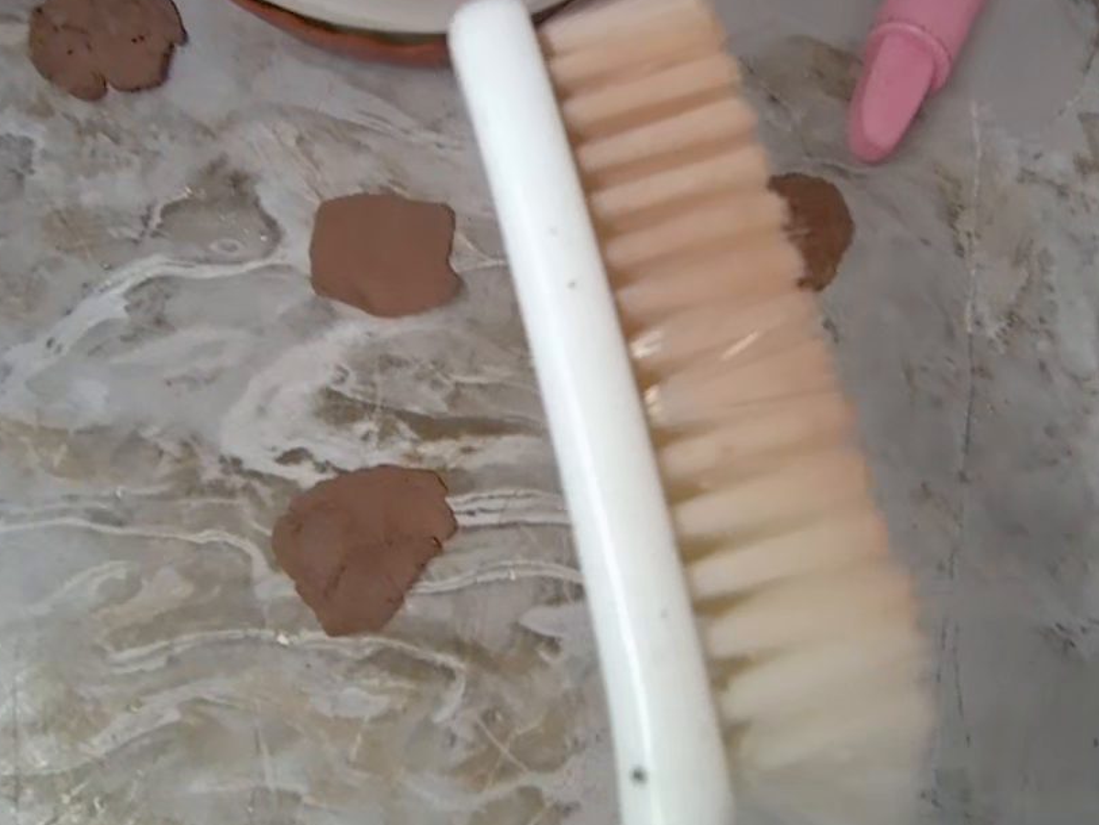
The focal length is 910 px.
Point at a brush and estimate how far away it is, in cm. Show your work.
Location: (698, 369)
Edges: (589, 609), (898, 564)
Size in pixels = √((898 - 589)² + (609 - 564)²) = 312 px
Physical size ≈ 3.1 cm
Depth = focal length × physical size / size in pixels = 910 × 3.1 / 312 = 9.0 cm
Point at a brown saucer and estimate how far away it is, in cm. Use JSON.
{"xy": [364, 43], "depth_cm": 29.2}
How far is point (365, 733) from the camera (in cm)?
25.5
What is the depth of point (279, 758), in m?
0.250
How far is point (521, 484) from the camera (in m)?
0.279
